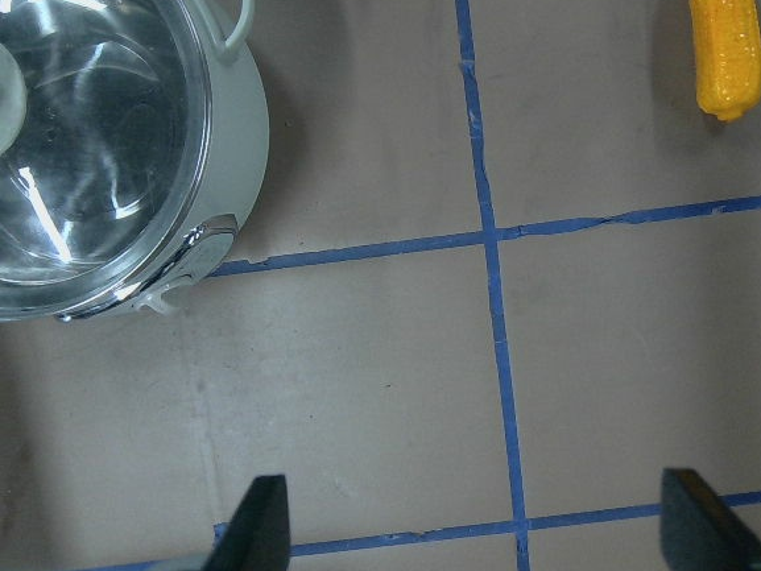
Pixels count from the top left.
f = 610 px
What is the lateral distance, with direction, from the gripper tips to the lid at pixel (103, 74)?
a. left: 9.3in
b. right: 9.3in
a
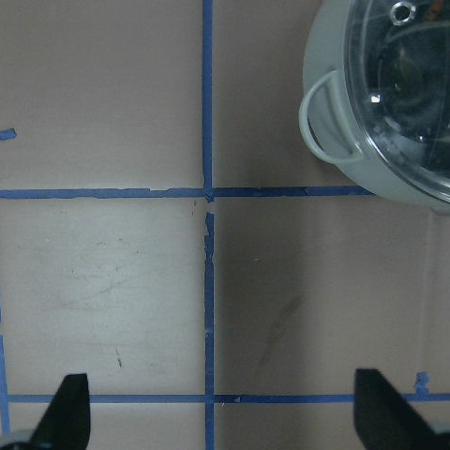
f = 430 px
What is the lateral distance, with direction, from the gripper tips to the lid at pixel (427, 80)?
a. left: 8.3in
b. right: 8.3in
b
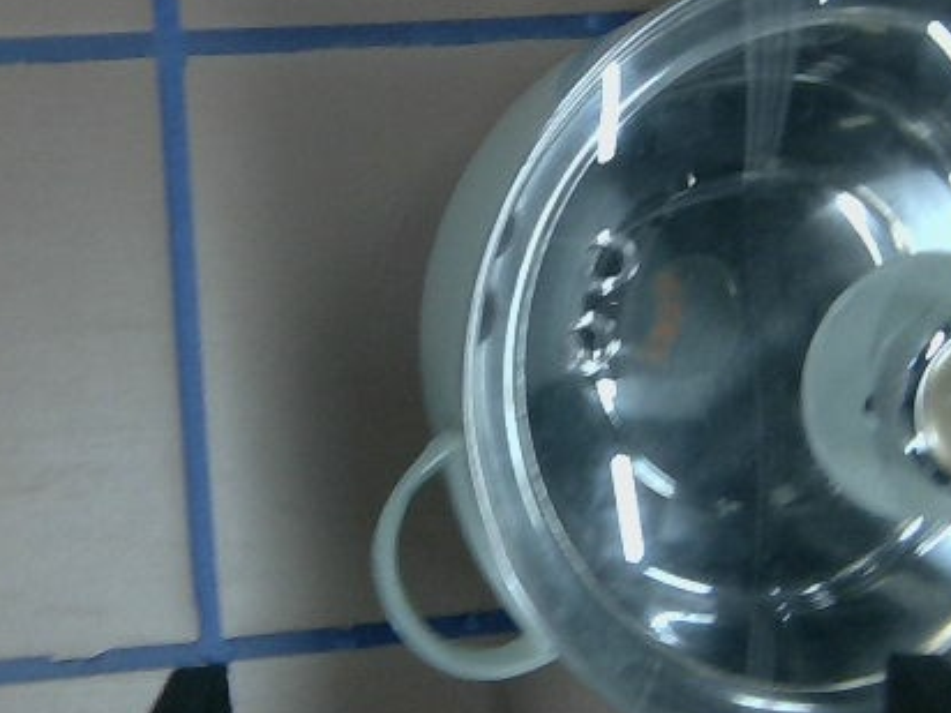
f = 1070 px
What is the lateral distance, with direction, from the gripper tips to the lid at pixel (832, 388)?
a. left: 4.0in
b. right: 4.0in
b
